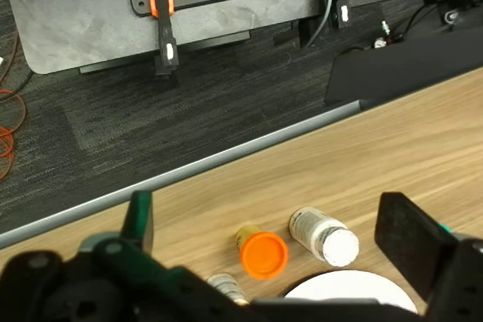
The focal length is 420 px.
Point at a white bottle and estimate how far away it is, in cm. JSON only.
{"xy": [322, 238], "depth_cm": 43.4}
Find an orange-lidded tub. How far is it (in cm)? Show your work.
Pixel: (264, 255)
Edges: (259, 229), (267, 279)
Apparent span = sqrt((267 - 259)^2 + (279 - 229)^2) = 51 px
Physical span ≈ 5.5 cm
Depth = focal length * physical span / apparent span = 420 * 5.5 / 51 = 45.3 cm
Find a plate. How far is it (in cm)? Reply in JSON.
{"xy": [352, 285], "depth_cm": 50.2}
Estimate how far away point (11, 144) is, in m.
1.503
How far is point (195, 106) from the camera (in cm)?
158.1
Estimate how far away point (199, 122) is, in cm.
159.0
